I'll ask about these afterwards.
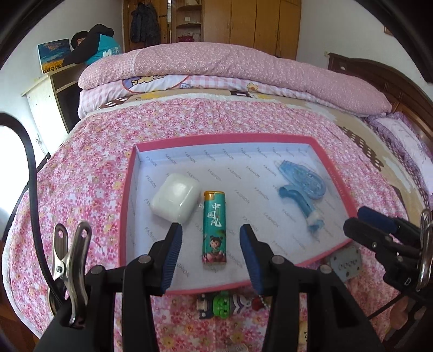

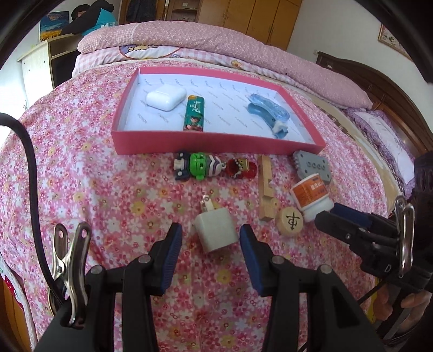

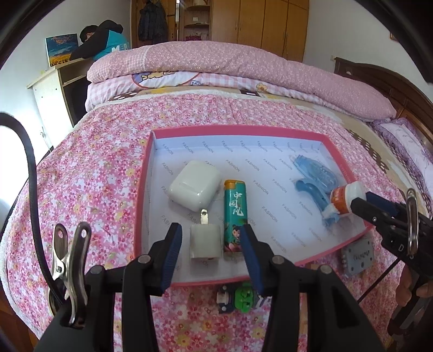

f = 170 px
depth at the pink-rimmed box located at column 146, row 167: 16.6 centimetres
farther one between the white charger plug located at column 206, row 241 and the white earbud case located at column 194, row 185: the white earbud case
